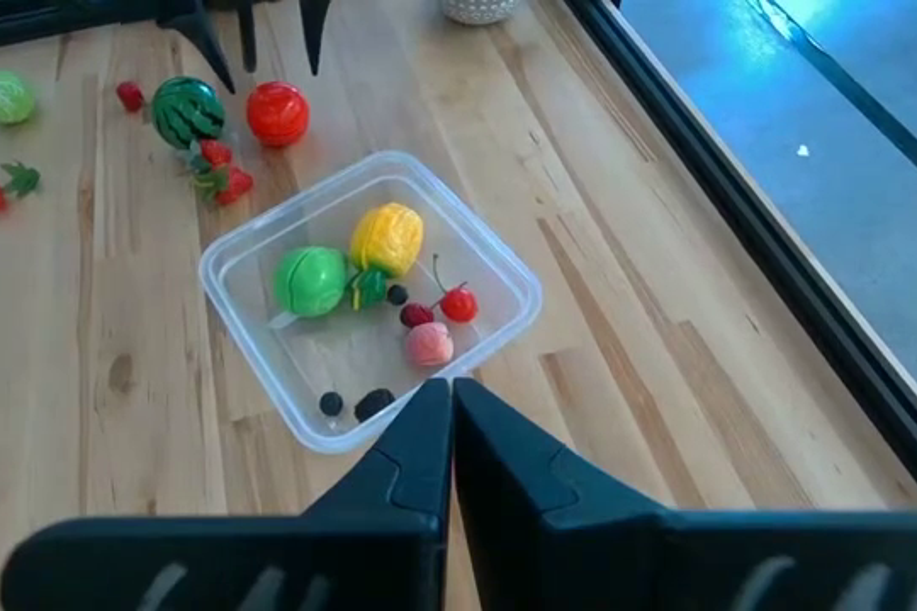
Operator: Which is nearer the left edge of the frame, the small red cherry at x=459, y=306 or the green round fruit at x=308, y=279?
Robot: The green round fruit
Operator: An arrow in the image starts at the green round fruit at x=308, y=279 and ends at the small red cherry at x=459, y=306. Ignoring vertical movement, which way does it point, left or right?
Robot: Right
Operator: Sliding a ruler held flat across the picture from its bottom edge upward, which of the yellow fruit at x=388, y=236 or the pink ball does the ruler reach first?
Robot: The pink ball
